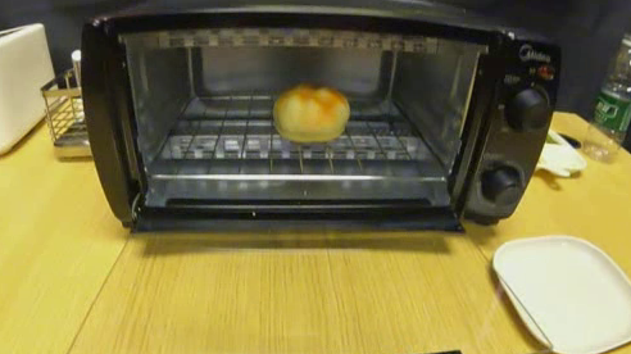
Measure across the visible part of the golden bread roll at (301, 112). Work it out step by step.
Actual size ≈ 6.4 cm
Opposite edges: (273, 112), (349, 112)
Apparent size = 349 - 273 = 76 px
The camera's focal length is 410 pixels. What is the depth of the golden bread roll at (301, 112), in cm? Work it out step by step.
Distance from the camera = focal length × actual size / apparent size = 410 × 6.4 / 76 = 34.5 cm
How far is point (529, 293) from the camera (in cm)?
25.9
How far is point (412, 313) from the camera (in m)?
0.254
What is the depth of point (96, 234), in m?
0.316
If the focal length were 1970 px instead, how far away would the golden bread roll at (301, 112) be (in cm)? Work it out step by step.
Distance from the camera = focal length × actual size / apparent size = 1970 × 6.4 / 76 = 165.9 cm
